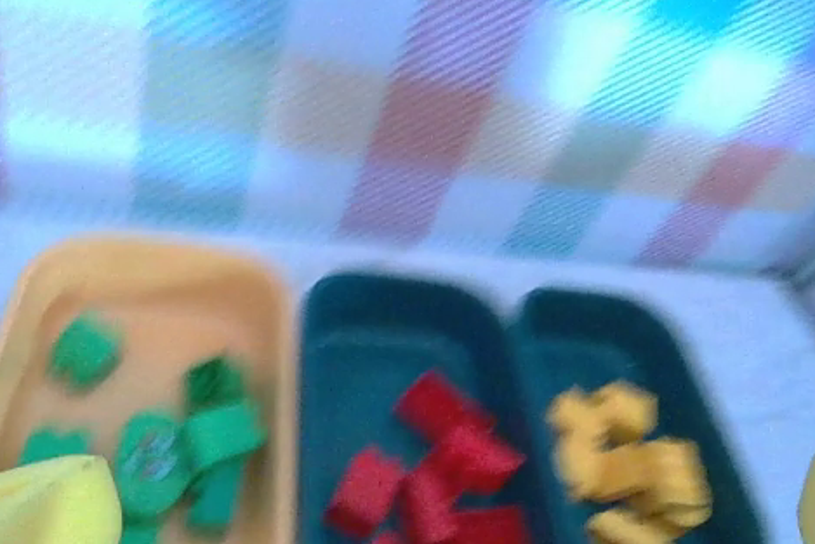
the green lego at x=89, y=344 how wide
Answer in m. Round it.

0.04 m

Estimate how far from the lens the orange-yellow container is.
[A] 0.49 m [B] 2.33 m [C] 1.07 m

[A] 0.49 m

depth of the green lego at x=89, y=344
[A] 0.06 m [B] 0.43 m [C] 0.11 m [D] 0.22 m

[B] 0.43 m

